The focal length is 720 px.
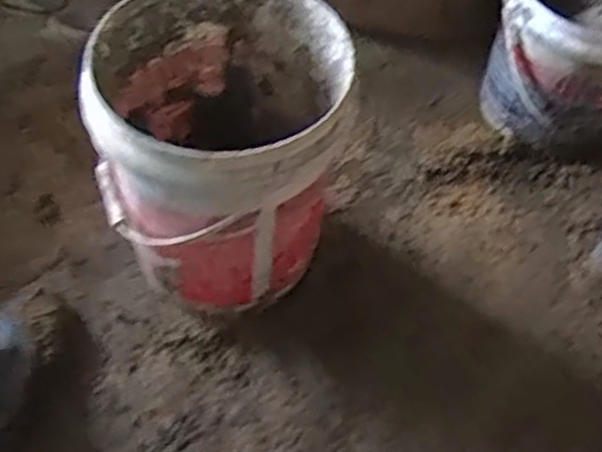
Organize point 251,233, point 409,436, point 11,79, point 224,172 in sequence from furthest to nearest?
point 11,79, point 409,436, point 251,233, point 224,172

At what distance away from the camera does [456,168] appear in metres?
1.153

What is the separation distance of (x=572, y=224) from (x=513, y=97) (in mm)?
215

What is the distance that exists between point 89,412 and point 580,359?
25.16 inches

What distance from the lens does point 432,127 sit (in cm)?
120.1

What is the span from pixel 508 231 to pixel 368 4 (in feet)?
1.423

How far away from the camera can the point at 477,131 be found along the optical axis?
1203mm

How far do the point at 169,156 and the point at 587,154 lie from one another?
2.525 feet

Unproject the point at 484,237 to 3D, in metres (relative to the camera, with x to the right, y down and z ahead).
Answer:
(0.275, 0.016, 1.090)

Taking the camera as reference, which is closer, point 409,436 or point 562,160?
point 409,436

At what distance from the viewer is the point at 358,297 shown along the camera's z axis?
1014mm

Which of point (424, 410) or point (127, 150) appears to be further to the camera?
point (424, 410)

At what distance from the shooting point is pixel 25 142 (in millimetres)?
1097

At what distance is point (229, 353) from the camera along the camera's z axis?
3.101 feet

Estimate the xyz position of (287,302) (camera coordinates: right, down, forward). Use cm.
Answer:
(-1.9, 10.5, 100.2)

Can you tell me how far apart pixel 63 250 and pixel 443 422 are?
55.4 cm

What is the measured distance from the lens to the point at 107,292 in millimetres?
978

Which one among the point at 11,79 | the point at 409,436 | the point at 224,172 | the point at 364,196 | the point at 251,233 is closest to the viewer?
the point at 224,172

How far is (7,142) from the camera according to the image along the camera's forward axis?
1.084 metres

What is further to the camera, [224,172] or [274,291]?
[274,291]

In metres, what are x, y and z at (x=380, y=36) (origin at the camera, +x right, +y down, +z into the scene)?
(0.140, -0.336, 1.273)

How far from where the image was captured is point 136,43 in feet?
2.812

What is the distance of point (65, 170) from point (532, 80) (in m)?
0.707
